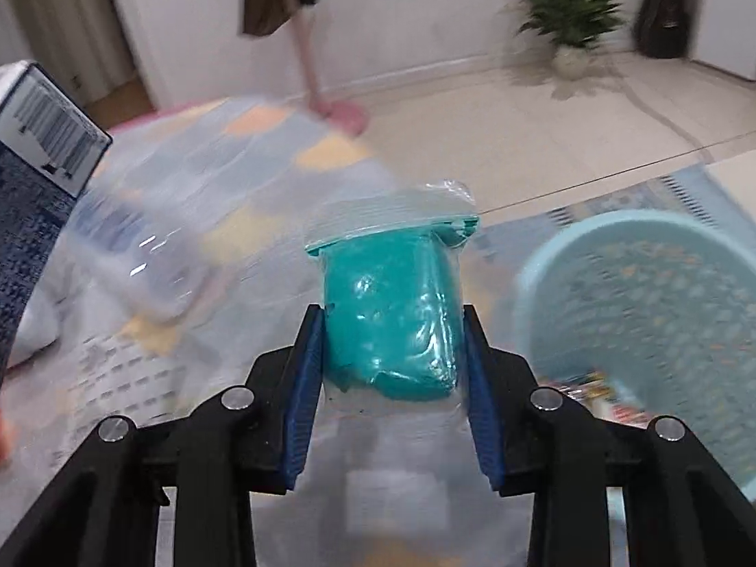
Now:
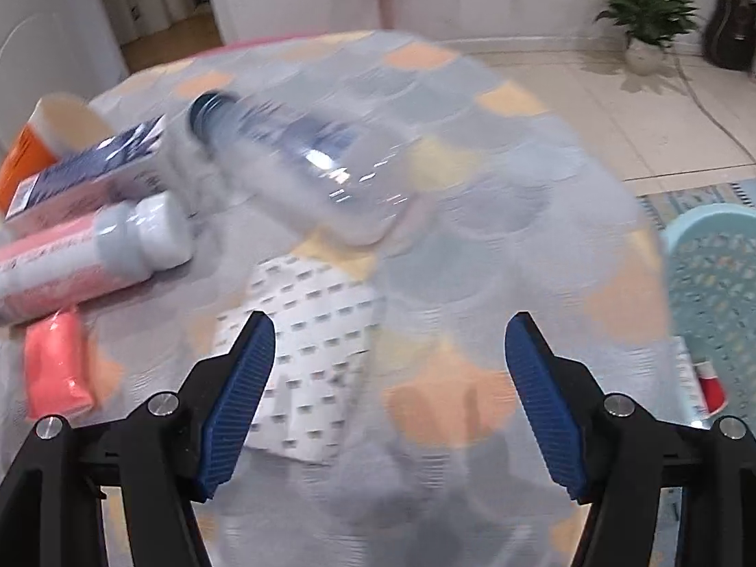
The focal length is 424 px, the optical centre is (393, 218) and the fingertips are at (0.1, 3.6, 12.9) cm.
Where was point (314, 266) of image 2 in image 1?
[119, 343]
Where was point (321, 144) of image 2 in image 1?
[120, 236]
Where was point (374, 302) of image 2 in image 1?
[171, 371]
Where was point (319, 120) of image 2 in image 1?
[125, 212]
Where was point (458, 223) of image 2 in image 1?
[249, 291]
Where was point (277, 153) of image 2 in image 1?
[97, 246]
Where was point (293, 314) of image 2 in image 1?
[102, 385]
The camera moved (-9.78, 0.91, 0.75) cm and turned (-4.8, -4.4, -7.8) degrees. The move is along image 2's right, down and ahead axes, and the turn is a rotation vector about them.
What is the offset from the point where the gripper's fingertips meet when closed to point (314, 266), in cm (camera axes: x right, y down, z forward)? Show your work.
In image 1: (119, 343)
Lens distortion: too large to triangulate
Depth by eye ~ 18.7 cm
Right of the camera = (x - centre x) * depth / focal length = (314 - 393) * 18.7 / 424 = -3.5 cm
Down from the camera = (y - centre y) * depth / focal length = (266 - 218) * 18.7 / 424 = 2.1 cm
From the fingertips = (right, down, depth) - fingertips = (-3.5, 2.1, 18.7) - (0.1, 3.6, 12.9) = (-3.6, -1.5, 5.8) cm
Would closing now pinch that exact spot? no
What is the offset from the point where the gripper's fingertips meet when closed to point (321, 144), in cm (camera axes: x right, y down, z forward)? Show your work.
In image 1: (120, 236)
Lens distortion: too large to triangulate
Depth by eye ~ 19.9 cm
Right of the camera ~ -3.5 cm
Down from the camera ~ -3.6 cm
From the fingertips = (right, down, depth) - fingertips = (-3.5, -3.6, 19.9) - (0.1, 3.6, 12.9) = (-3.6, -7.2, 7.0) cm
Would closing now pinch that exact spot? no
